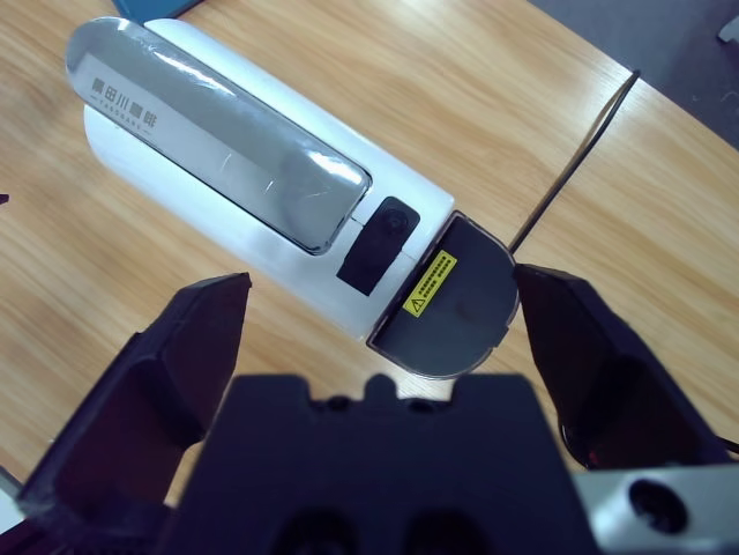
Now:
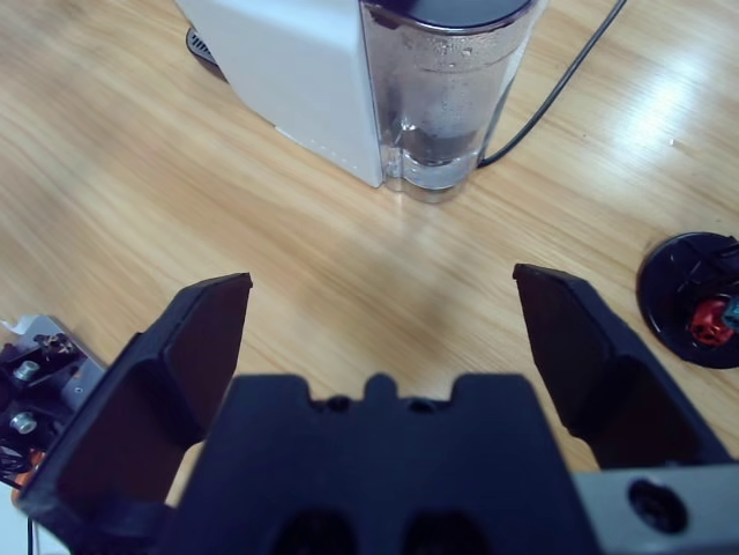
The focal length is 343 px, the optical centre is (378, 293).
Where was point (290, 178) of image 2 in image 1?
[292, 314]
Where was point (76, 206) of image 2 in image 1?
[96, 333]
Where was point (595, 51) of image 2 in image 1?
[558, 199]
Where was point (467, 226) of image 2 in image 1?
hidden
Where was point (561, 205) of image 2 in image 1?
[513, 345]
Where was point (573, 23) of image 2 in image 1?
[540, 166]
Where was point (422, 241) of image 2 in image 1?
[403, 373]
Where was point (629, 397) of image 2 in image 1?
on the gripper
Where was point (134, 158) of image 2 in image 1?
[144, 288]
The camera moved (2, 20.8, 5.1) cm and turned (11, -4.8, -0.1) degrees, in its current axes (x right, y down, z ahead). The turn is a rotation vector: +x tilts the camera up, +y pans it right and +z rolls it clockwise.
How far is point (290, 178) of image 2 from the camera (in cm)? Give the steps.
In image 1: (292, 314)
Lens distortion: small
Without the rotation = (292, 314) rotated by (-11, 4.8, 0.1) degrees = (320, 381)
Parallax in y = 381 - 178 = 203 px
Pixels from centre = 381 - 293 = 88 px
Depth = (focal length * move down - pixels from centre * move ahead) / parallax = (343 * 20.8 - 88 * 5.1) / 203 = (7134.4 - 448.8) / 203 = 6685.6 / 203 = 32.9 cm
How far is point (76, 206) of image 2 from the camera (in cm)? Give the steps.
In image 1: (96, 333)
Lens distortion: small
Without the rotation = (96, 333) rotated by (-11, 4.8, 0.1) degrees = (131, 397)
Parallax in y = 397 - 206 = 191 px
Pixels from centre = 397 - 293 = 104 px
Depth = (focal length * move down - pixels from centre * move ahead) / parallax = (343 * 20.8 - 104 * 5.1) / 191 = (7134.4 - 530.4) / 191 = 6604 / 191 = 34.6 cm
